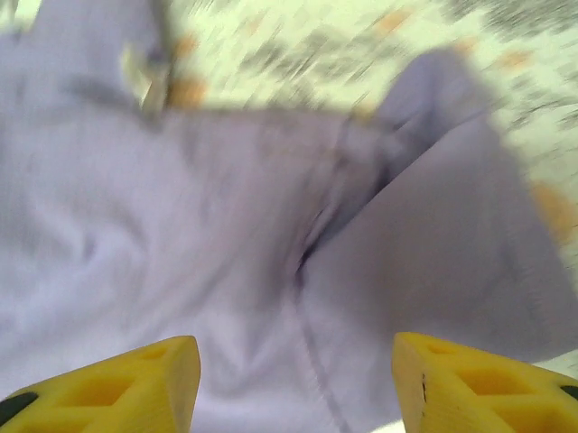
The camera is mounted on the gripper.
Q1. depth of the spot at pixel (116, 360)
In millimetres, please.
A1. Roughly 76mm.

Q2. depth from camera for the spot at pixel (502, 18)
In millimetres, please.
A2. Roughly 206mm.

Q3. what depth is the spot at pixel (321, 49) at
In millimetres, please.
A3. Roughly 224mm.

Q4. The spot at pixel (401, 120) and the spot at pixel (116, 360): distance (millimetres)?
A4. Roughly 184mm.

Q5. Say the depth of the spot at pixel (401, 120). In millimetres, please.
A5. Roughly 202mm.

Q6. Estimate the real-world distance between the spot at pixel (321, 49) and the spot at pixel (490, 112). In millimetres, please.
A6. Roughly 108mm.

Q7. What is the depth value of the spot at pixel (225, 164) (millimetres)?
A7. Roughly 195mm.

